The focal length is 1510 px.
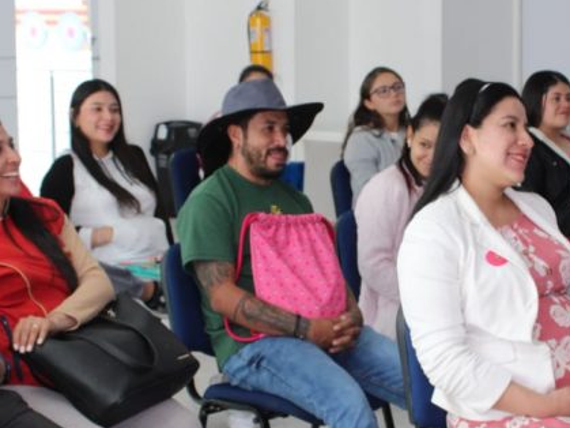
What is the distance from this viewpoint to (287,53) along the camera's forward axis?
457 inches

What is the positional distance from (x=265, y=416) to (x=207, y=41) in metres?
8.93

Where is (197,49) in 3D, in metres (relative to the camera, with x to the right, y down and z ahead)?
(-0.73, -1.38, 12.83)

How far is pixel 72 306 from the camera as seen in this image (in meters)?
3.78

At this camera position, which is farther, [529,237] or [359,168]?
[359,168]

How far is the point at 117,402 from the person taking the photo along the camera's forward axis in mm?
3529

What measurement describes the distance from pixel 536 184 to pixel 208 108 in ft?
24.4

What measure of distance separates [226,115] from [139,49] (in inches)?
332

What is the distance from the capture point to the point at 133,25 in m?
12.5

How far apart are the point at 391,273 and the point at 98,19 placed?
9.78 metres

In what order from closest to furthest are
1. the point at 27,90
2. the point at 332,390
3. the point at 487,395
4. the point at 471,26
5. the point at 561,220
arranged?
the point at 487,395
the point at 332,390
the point at 561,220
the point at 471,26
the point at 27,90

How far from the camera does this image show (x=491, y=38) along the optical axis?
35.9ft

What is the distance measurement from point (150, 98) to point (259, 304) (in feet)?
29.0

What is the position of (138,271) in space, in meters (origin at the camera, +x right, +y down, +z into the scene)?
(-0.53, 0.21, 5.57)

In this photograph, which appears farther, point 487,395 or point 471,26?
point 471,26

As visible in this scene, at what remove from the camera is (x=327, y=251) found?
13.9 ft

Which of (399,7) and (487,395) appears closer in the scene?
(487,395)

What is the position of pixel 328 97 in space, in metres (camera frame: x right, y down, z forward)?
(0.34, -0.90, 11.80)

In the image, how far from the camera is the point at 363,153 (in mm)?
6569

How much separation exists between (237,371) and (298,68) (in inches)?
302

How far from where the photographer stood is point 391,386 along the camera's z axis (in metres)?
4.16

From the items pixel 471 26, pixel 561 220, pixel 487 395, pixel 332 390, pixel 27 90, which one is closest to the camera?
pixel 487 395

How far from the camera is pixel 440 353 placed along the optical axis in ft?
10.6
